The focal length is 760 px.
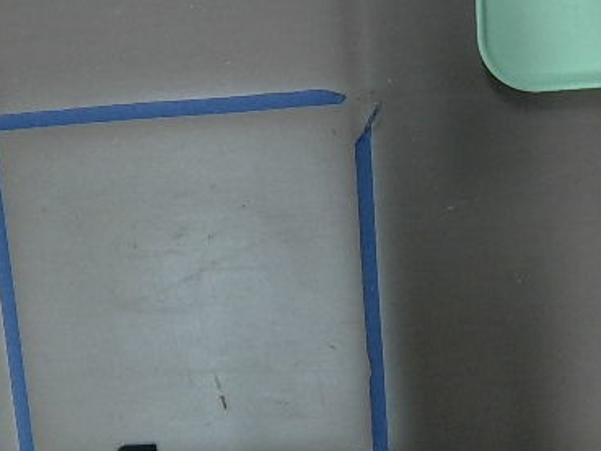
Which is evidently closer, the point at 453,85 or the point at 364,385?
the point at 453,85

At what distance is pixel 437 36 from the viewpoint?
1.514 ft

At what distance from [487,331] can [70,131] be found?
0.30 m

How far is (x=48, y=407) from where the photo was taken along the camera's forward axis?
525 millimetres

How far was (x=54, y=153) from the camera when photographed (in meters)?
0.49

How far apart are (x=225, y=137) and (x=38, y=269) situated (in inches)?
6.07

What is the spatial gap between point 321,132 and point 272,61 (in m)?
0.05

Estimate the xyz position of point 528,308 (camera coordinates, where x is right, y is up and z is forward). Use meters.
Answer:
(0.146, -0.053, 0.483)

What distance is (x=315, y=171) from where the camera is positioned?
18.96 inches

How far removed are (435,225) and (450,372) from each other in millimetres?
97

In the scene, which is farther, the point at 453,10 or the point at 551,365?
the point at 551,365

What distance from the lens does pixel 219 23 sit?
0.47 m

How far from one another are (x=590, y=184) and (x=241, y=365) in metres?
0.25

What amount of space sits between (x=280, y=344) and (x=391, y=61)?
0.641ft

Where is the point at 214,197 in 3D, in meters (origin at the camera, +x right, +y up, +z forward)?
(-0.055, 0.018, 0.490)

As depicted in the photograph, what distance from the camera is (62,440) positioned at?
528 mm

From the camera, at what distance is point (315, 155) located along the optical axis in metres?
0.48

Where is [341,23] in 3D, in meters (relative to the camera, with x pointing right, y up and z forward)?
(0.025, 0.124, 0.466)

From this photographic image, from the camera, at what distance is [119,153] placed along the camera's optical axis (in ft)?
1.61

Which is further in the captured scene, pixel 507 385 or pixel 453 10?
pixel 507 385

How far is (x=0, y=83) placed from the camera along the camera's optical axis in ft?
1.61
